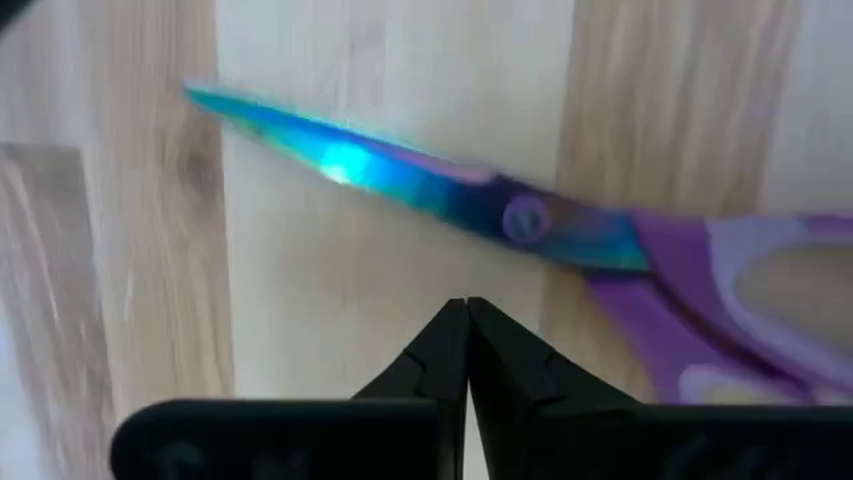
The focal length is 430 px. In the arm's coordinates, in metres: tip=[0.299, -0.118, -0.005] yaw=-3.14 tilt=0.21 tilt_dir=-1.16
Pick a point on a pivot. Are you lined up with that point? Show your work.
Pivot: at (523, 216)
Where the gripper would land: (469, 310)
Error right in the image ≈ 0.012 m
Error up in the image ≈ 0.026 m
Image right, in the arm's axes = (cos(yaw), sin(yaw)) = (cos(-3.14), sin(-3.14)) = (-1.000, -0.002)
Image up, in the arm's axes = (-sin(yaw), cos(yaw)) = (0.002, -1.000)
Move = error right × image right + error up × image up = 0.012 × (-1.000, -0.002) + 0.026 × (0.002, -1.000) = (-0.012, -0.026) m
New position = tip + move = (0.299, -0.118) + (-0.012, -0.026) = (0.287, -0.144) m
Distance to move = √((-0.012)² + (-0.026)²) = 0.029 m
Lined up (within 0.02 m)? 0.029 ≥ 0.02, so no
